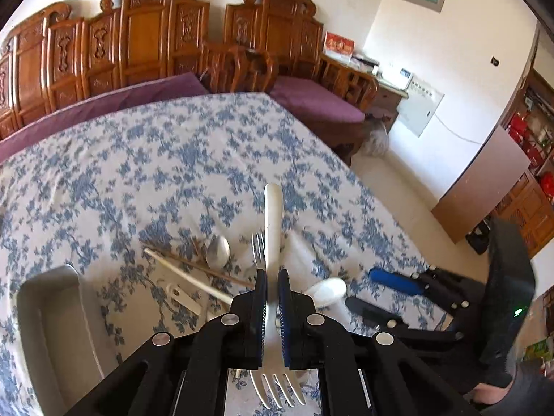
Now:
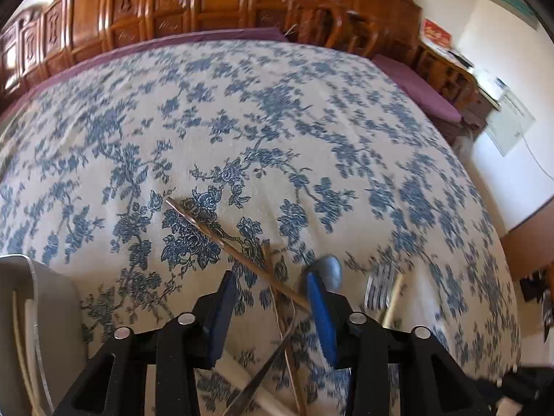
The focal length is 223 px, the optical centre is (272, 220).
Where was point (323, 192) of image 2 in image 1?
[223, 206]
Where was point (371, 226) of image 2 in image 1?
[254, 218]
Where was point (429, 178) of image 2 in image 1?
[303, 179]
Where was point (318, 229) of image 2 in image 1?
[221, 226]
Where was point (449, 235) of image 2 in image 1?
[320, 212]
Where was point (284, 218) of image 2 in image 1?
[202, 224]
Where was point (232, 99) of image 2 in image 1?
[163, 158]
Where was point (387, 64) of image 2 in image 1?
[290, 86]
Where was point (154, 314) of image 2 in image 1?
[143, 285]
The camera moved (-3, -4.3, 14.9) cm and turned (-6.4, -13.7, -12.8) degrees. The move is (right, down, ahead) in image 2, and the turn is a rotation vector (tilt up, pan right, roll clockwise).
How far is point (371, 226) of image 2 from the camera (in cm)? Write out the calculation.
Same point in image 1: (254, 218)
Lens distortion: too large to triangulate
Estimated depth ≈ 18.8 cm
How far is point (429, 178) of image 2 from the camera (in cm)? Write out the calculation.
Same point in image 1: (303, 179)
Lens distortion: too large to triangulate
Estimated depth ≈ 24.0 cm
